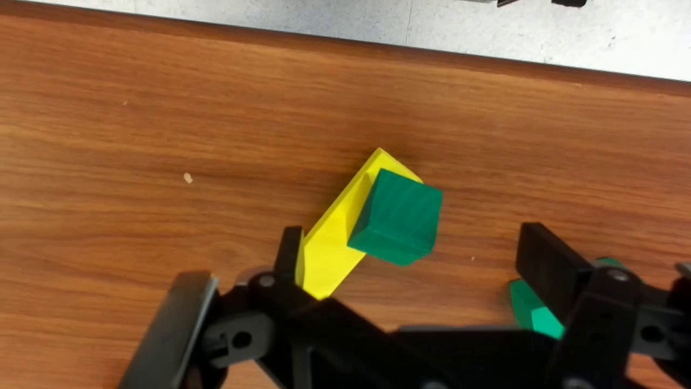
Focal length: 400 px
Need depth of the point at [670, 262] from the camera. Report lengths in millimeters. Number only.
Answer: 247
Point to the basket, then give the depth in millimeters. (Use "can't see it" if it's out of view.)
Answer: can't see it
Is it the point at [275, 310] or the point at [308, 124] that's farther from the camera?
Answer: point at [308, 124]
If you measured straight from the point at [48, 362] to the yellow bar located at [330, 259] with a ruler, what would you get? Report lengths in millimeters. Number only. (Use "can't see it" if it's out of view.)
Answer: 217
